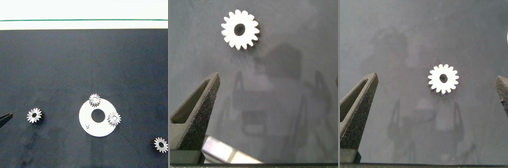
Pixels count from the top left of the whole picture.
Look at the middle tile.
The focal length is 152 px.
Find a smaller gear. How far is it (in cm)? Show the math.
Location: (240, 30)
Edge pixels: (227, 42), (253, 16)
Span in the image = sqrt((253 - 227)^2 + (42 - 16)^2) = 37 px
Real span: about 4.0 cm
Depth = focal length * real span / span in the image = 152 * 4.0 / 37 = 16.4 cm
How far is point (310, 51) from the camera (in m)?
0.189
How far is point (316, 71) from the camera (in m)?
0.193
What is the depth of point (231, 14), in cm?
16.5
